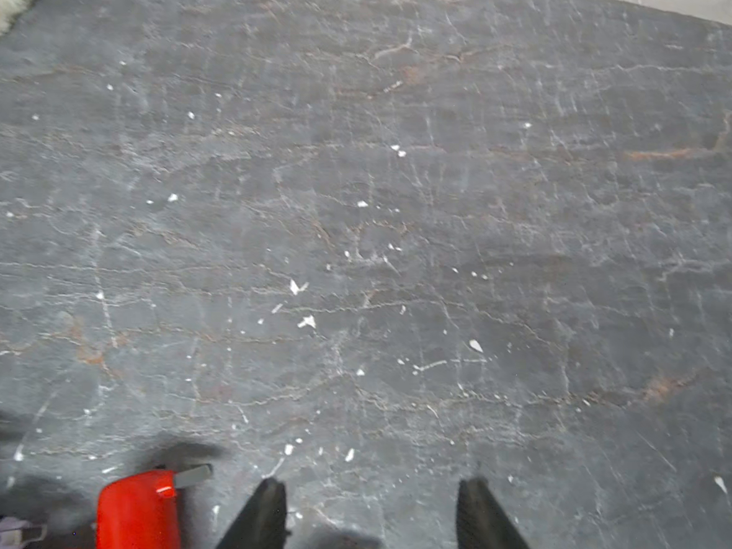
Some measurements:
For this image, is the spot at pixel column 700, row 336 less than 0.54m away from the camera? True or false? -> true
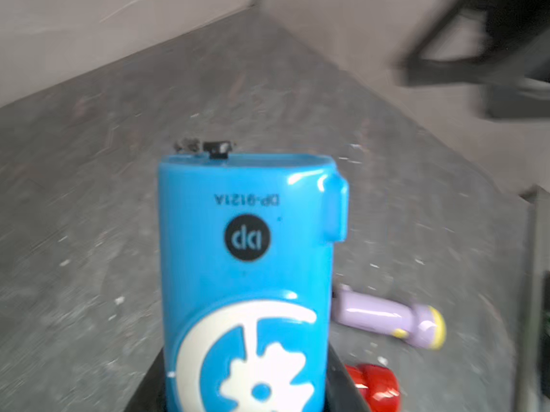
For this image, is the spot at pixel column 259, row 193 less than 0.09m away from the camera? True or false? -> true
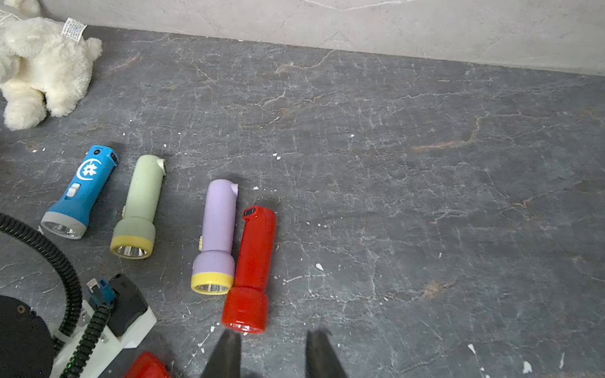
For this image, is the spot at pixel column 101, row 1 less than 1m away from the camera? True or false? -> true
